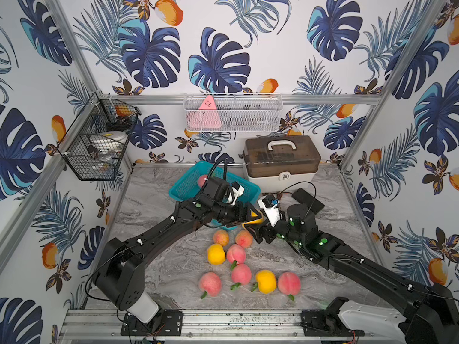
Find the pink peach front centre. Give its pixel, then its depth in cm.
(241, 274), 80.6 cm
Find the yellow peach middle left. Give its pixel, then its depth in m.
(216, 255), 0.858 m
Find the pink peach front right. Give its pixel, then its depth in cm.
(289, 284), 78.0 cm
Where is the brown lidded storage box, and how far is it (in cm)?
(282, 163), 96.3 cm
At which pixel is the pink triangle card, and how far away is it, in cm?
(204, 121), 90.4 cm
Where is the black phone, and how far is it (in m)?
(301, 195), 1.090 m
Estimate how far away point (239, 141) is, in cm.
116.1
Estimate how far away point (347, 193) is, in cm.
114.8
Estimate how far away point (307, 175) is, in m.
1.039
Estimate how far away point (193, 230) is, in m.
0.590
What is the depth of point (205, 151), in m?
1.216
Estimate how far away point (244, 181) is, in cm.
103.5
